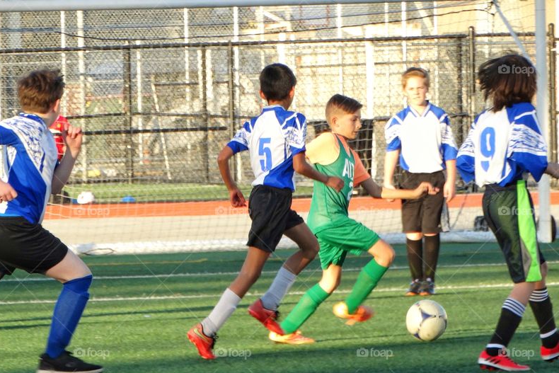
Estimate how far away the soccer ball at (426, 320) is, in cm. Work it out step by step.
Edges: (426, 299), (426, 341)
Real size ≈ 27.4 cm
Apparent size = 341 − 299 = 42 px
Focal length ≈ 2120 px
Distance from the camera = focal length × real size ÷ apparent size = 2120 × 27.4 ÷ 42 = 1383.0 cm
